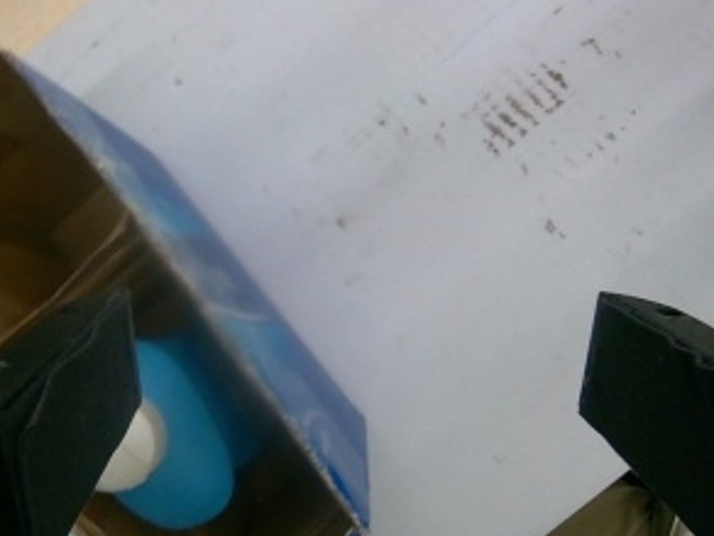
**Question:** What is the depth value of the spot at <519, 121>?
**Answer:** 38.3 centimeters

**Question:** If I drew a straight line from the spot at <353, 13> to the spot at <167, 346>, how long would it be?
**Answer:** 28.0 centimeters

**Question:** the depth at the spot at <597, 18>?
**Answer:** 38.8 centimeters

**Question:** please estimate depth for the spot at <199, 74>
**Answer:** 37.6 centimeters

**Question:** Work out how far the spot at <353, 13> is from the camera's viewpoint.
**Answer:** 38.2 centimeters

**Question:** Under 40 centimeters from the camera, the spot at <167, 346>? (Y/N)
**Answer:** Y

